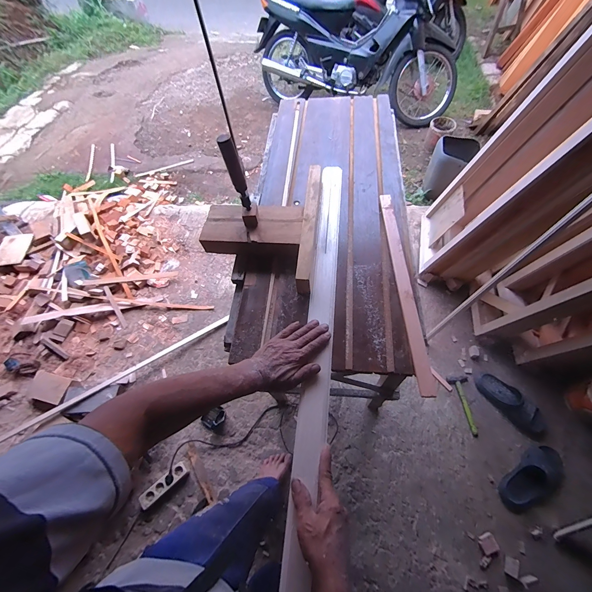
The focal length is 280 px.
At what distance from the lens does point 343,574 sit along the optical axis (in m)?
0.35

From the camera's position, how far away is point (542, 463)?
1.07 metres

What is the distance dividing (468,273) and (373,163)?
0.88m

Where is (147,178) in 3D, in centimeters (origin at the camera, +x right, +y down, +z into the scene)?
(-121.2, -95.8, 228.8)

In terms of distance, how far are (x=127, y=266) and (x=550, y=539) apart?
2297mm

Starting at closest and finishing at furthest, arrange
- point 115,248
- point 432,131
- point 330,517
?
point 330,517 → point 115,248 → point 432,131

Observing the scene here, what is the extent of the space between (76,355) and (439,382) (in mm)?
1814

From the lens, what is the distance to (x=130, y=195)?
2168 millimetres

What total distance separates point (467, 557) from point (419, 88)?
2797mm

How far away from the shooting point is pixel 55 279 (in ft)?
5.54

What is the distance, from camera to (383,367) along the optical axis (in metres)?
0.54

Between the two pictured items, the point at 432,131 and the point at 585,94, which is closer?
the point at 585,94

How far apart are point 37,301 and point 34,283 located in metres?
0.16

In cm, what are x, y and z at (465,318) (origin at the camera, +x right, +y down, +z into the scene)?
(82.5, 10.9, 136.7)

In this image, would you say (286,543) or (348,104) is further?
(348,104)

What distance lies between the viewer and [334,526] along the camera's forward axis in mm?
389

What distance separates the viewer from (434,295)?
4.841 ft

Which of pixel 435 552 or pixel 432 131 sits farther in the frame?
pixel 432 131

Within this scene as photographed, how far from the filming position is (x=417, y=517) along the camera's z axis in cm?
105.8

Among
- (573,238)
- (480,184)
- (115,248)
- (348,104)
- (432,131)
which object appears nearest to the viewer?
(348,104)

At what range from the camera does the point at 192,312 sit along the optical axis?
62.27 inches

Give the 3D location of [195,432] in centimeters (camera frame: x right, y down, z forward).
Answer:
(-45.4, 61.2, 126.1)

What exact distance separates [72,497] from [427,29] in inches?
115.03
